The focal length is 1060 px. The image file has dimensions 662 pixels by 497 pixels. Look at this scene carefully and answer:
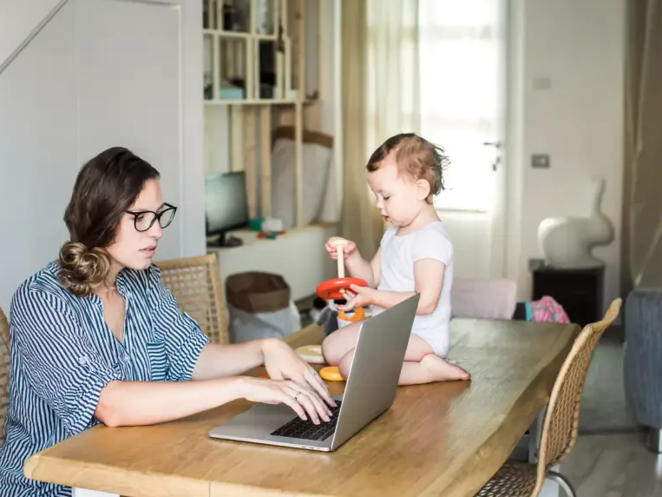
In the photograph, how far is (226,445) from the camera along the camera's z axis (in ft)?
6.07

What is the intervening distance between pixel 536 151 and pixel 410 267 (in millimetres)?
4503

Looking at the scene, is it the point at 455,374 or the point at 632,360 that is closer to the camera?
the point at 455,374

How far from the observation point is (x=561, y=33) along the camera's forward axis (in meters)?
6.64

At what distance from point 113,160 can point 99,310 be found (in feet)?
1.00

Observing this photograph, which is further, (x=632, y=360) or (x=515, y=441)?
(x=632, y=360)

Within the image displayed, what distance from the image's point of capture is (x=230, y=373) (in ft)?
7.61

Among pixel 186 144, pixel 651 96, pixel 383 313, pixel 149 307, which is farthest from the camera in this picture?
pixel 651 96

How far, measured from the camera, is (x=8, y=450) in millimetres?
2159

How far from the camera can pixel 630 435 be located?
4.42 metres

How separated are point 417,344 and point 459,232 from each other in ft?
15.5

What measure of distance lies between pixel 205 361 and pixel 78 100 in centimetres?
144

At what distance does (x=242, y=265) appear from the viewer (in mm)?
5936

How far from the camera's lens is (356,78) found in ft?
22.8

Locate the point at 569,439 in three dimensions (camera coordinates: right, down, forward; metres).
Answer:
(0.57, 0.45, 2.55)

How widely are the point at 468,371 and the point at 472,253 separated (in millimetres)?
4567

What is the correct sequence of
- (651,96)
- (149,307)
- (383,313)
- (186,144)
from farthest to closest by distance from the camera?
(651,96) > (186,144) > (149,307) > (383,313)

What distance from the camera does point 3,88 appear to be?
311 cm

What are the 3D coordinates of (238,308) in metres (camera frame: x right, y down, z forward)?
(-0.47, 0.30, 5.35)

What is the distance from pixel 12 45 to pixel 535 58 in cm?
430

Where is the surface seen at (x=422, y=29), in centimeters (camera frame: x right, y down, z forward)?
(59, -142, 686)

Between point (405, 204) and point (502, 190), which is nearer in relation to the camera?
point (405, 204)

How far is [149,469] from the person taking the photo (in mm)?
1728
